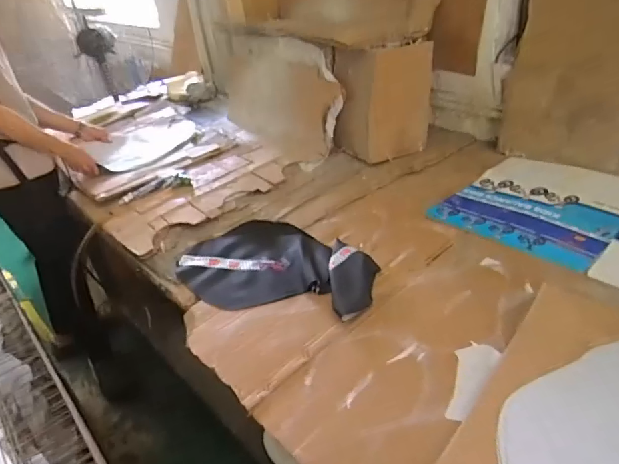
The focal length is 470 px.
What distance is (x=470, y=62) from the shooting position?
1545 millimetres

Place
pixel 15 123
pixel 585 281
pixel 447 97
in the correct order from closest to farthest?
pixel 585 281
pixel 15 123
pixel 447 97

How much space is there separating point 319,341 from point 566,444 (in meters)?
0.461

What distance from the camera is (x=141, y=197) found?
146.0 centimetres

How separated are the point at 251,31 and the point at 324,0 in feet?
0.922

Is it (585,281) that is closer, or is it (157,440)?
(585,281)

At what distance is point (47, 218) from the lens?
1.602 meters

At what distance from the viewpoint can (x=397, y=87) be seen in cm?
141.7

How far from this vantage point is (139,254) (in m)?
1.272

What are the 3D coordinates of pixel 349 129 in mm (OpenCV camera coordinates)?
(130, -338, 1544)

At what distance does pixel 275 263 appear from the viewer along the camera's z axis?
1.186 meters

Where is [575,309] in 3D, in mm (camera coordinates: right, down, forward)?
(556, 162, 981)

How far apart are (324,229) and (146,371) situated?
0.983m

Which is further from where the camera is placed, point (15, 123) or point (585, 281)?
point (15, 123)

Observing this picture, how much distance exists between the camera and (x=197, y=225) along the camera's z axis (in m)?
1.345

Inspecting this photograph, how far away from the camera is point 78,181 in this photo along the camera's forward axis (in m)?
1.613

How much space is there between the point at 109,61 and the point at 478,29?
1779 millimetres

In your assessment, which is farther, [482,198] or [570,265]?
[482,198]

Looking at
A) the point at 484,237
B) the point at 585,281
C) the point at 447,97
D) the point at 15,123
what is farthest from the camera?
the point at 447,97

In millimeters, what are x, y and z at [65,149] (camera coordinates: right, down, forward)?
(-810, -273, 1559)

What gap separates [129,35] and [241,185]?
1310 millimetres

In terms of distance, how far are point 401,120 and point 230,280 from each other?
2.435 feet

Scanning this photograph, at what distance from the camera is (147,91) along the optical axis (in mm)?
2214
